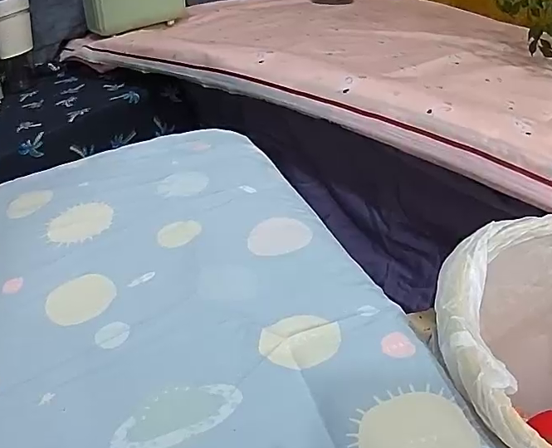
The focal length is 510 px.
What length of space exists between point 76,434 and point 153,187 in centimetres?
26.1

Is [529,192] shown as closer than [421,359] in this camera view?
No

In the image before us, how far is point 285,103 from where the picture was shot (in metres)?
0.592

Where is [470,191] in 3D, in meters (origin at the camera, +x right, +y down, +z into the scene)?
(0.241, -0.047, 0.609)

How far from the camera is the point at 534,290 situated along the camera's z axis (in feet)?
1.242

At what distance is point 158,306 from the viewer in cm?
32.6

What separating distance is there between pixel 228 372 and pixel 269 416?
0.128ft

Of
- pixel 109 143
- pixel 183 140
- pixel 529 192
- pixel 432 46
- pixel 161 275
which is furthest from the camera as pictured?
pixel 109 143

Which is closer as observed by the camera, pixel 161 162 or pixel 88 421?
pixel 88 421

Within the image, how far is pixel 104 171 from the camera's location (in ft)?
1.664

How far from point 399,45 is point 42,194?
55.7 cm

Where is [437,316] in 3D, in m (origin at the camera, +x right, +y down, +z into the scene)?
(0.094, 0.053, 0.282)

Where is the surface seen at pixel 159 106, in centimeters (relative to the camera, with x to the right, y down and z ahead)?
(-20.6, -20.9, 86.6)

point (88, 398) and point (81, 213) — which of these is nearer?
point (88, 398)

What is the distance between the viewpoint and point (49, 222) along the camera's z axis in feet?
1.414

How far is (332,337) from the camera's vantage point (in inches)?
11.36

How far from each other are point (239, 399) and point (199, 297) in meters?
0.089

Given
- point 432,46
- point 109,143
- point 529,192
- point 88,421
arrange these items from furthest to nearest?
point 109,143, point 432,46, point 529,192, point 88,421

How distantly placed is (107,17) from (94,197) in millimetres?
600

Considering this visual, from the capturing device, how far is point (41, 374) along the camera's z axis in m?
0.283

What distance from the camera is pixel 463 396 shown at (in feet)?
0.808

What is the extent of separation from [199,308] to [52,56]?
3.081 feet

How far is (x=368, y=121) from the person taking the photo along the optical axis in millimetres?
515
